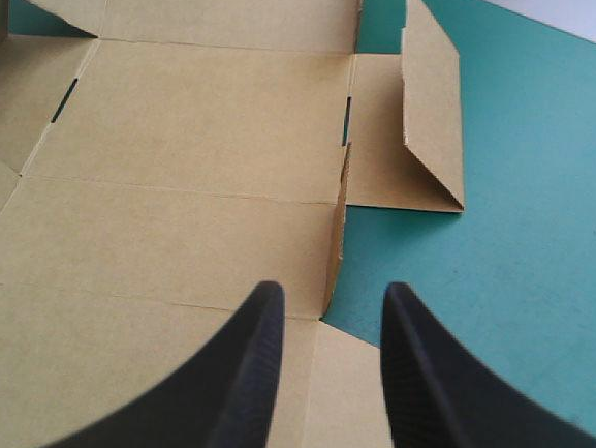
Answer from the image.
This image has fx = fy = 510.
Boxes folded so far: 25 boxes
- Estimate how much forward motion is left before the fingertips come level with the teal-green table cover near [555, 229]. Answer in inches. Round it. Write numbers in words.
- Ten inches
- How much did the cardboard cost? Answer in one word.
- Unknown
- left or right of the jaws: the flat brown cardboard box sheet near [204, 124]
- Left
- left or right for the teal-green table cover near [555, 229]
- Right
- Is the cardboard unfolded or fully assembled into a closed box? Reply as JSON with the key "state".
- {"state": "unfolded"}
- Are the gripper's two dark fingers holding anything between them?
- No, there is nothing held between the fingers.
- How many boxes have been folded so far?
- 25 boxes
